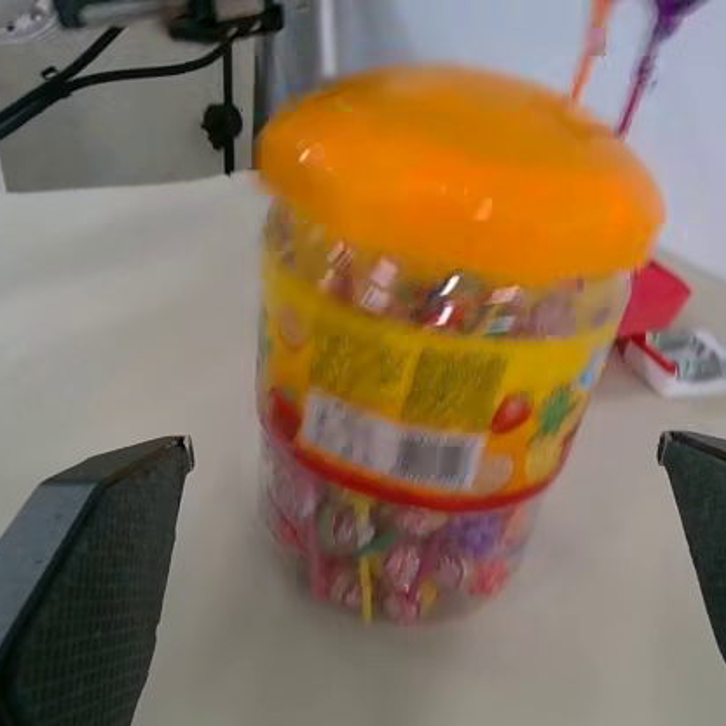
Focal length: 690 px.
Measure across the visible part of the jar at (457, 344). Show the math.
True size: about 13.0 cm
Edge pixels: (261, 343), (610, 346)
Size in the image = sqrt((610 - 261)^2 + (346 - 343)^2) = 349 px
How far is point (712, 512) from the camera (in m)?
0.089
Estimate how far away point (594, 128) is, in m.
0.235
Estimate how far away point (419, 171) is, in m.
0.201
